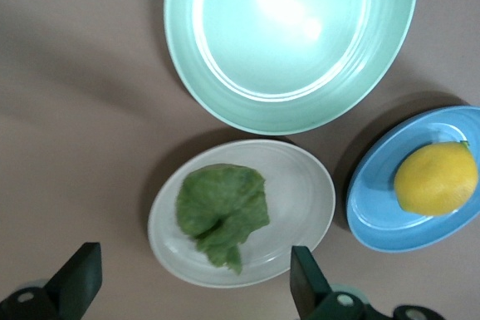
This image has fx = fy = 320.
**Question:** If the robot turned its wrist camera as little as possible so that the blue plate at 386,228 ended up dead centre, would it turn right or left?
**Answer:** Right

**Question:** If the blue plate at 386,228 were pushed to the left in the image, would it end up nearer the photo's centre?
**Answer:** Yes

